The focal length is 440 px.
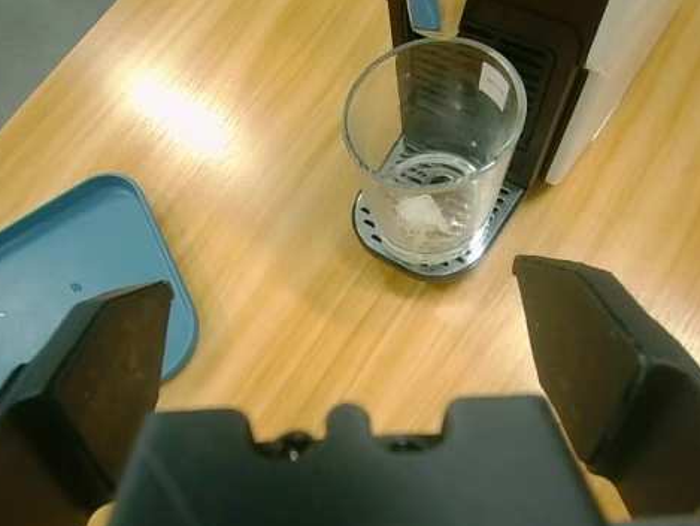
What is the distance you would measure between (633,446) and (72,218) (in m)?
0.371

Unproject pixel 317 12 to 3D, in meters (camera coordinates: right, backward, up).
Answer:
(-0.026, -0.376, 0.197)

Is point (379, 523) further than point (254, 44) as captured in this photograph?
No

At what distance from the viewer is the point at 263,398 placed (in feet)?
0.848

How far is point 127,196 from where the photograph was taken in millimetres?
334

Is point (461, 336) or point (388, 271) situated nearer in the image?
point (461, 336)

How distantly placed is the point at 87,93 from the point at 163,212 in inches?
5.89

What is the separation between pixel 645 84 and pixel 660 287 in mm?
139

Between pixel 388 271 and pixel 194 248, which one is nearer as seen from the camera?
pixel 388 271

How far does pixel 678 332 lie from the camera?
0.235 meters

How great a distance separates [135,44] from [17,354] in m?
0.274

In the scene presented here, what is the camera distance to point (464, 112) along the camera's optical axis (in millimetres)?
224

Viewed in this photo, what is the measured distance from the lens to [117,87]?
1.261 feet

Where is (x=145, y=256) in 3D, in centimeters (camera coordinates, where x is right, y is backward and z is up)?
(-14.3, -31.1, 0.4)

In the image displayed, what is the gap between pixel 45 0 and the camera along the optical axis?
69.37 inches

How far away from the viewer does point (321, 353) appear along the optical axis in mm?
264

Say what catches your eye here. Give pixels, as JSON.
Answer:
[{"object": "glass", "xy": [435, 151]}, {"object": "round drip grate", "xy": [496, 221]}]

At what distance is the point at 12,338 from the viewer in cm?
30.3
